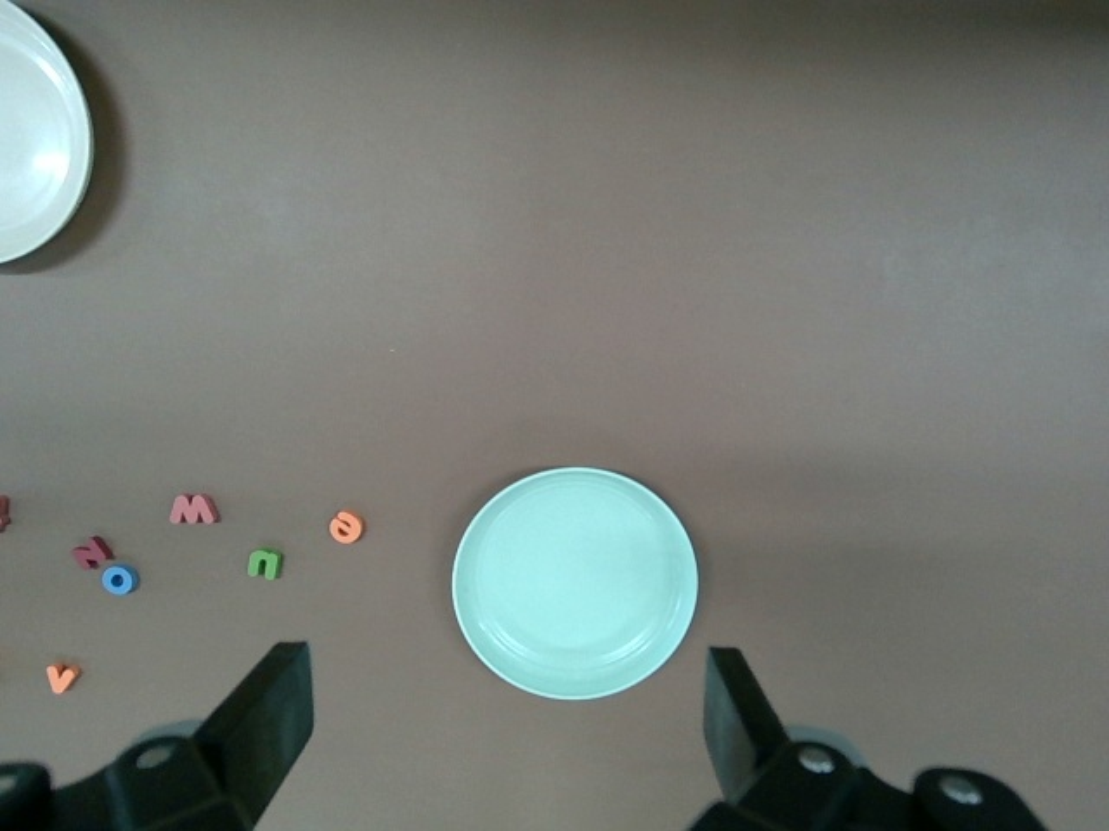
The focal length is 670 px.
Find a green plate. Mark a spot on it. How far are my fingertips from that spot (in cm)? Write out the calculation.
Where the fingertips would meet: pixel (514, 662), depth: about 16.4 cm
Green plate: pixel (574, 584), depth: about 56.2 cm
Forward = object depth - fingertip depth = 56.2 - 16.4 = 39.8 cm
Right of the fingertips: about 2.4 cm
Down from the fingertips: about 8.0 cm
Distance = sqrt(forward^2 + right^2 + down^2) = sqrt(39.8^2 + 2.4^2 + 8.0^2) = 40.7 cm
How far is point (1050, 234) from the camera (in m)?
0.524
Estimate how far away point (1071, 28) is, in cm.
50.3
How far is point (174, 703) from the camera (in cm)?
58.6
